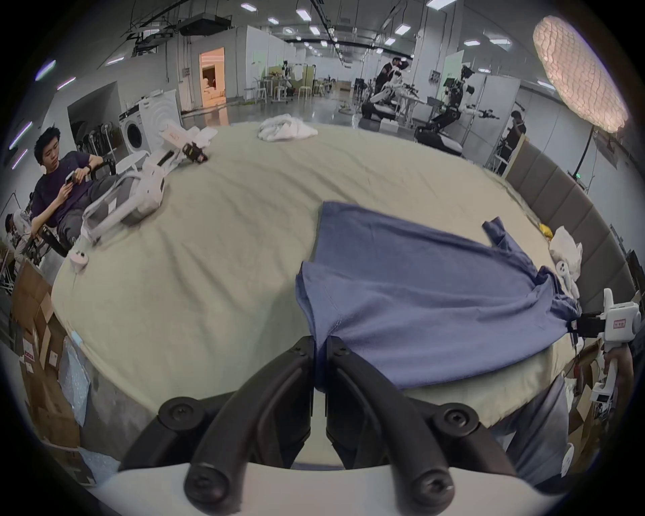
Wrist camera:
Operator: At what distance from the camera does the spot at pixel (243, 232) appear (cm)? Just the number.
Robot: 30.5
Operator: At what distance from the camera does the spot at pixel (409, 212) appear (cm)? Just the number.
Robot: 38.6
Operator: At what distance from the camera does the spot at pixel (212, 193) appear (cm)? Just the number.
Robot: 37.4
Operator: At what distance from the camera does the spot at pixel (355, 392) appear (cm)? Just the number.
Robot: 6.3
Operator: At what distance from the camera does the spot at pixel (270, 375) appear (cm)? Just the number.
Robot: 6.8
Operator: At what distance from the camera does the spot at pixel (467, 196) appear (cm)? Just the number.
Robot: 50.2
